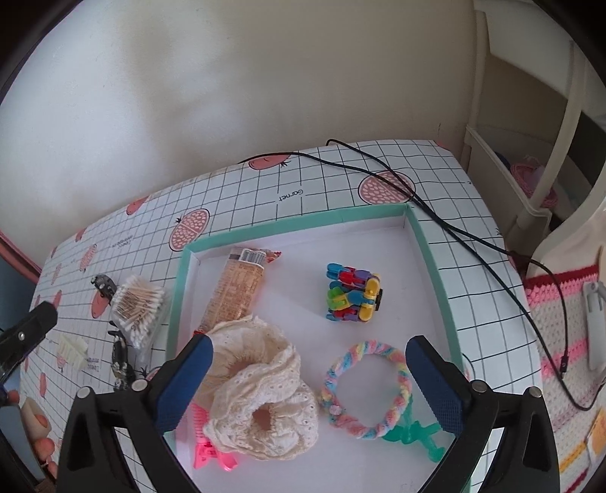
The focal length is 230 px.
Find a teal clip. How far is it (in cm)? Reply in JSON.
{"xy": [407, 432], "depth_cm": 11.7}
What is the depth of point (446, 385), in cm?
6.3
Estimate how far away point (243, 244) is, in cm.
22.4
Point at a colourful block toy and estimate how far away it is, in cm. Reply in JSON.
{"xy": [354, 293], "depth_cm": 15.4}
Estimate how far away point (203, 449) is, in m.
0.12
